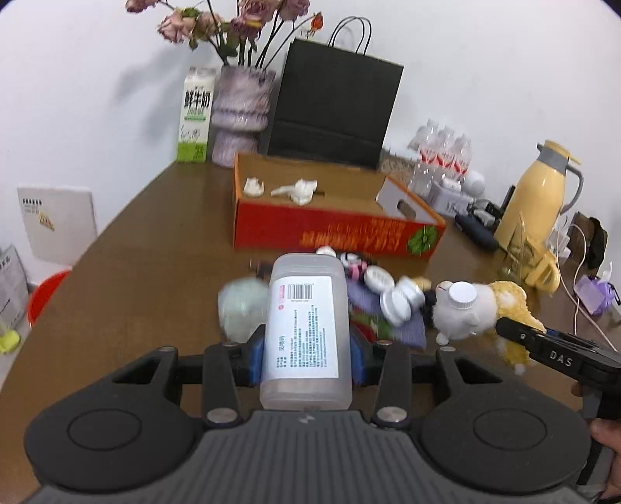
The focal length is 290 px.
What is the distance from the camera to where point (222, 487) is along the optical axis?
3.7 centimetres

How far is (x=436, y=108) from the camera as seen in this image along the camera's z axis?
0.663 meters

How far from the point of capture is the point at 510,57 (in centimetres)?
54.6

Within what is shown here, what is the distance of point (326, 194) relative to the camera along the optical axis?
1.939 ft

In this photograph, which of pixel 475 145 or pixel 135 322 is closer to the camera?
pixel 135 322

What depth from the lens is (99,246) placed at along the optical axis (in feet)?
1.015

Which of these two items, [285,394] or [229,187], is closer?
[285,394]

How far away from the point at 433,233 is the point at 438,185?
0.353m

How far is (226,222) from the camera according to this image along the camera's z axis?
42.2 centimetres

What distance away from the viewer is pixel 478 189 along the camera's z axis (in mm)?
735

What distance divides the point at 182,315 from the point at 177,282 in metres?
0.052

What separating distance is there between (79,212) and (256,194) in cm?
72.4

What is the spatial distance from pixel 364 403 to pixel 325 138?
0.553 meters

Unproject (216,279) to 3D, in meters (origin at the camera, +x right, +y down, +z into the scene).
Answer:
(-0.104, 0.022, 0.317)

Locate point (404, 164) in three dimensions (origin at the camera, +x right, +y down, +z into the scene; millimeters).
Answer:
(235, -232, 654)

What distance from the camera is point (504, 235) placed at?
61.0 cm

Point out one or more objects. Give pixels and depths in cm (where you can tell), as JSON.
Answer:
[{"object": "open red cardboard box", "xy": [334, 229], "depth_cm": 39.1}, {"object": "pale fluffy ball", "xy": [243, 306], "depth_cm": 21.9}, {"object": "clear plastic bottle", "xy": [307, 330]}, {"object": "toy", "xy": [477, 310], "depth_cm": 23.8}, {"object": "black paper bag", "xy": [330, 109], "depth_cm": 57.0}, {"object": "milk carton", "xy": [196, 116], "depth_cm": 56.6}]

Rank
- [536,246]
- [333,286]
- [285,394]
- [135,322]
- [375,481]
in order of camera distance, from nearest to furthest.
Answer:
[375,481]
[285,394]
[333,286]
[135,322]
[536,246]
